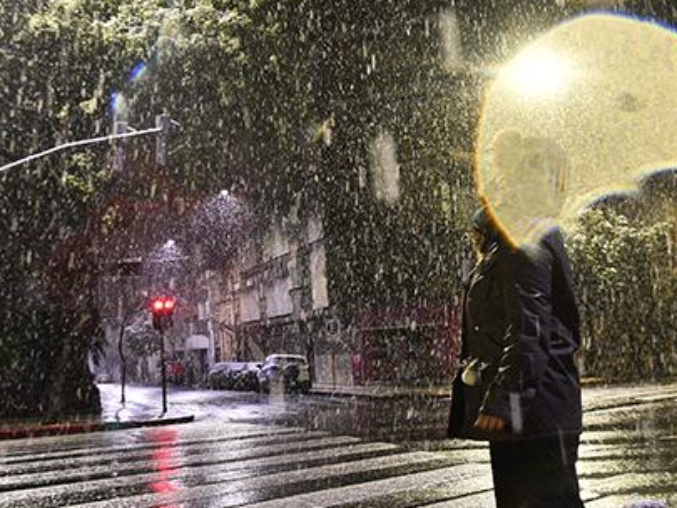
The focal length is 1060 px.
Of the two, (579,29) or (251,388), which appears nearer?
(251,388)

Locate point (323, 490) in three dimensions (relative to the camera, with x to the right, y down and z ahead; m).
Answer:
(-0.15, 2.26, 10.21)

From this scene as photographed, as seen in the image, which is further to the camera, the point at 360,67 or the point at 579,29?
the point at 579,29

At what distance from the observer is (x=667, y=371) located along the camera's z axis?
43258mm

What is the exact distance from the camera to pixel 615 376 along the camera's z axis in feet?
138

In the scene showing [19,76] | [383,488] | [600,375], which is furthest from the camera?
[600,375]

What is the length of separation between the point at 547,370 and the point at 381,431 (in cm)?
1383

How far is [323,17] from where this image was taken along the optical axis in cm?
4593

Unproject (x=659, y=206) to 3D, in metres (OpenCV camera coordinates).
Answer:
(16.12, -2.42, 54.09)

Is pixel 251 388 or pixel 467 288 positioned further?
pixel 251 388

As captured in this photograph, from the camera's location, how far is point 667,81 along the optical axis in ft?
190

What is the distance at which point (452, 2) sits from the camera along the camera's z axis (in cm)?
5407

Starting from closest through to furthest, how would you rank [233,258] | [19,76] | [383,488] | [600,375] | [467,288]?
1. [467,288]
2. [383,488]
3. [19,76]
4. [600,375]
5. [233,258]

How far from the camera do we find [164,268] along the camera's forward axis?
64.1m

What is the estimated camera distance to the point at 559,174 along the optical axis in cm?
443

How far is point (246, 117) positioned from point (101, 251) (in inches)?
207

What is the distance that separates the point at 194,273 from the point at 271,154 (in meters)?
40.5

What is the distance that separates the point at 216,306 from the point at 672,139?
2931 cm

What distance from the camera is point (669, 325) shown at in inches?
1732

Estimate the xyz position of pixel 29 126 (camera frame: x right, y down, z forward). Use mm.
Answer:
(-7200, -2982, 24437)

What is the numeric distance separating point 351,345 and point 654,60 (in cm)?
3139

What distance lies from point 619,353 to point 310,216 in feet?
45.6

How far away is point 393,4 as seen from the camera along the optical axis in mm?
49530
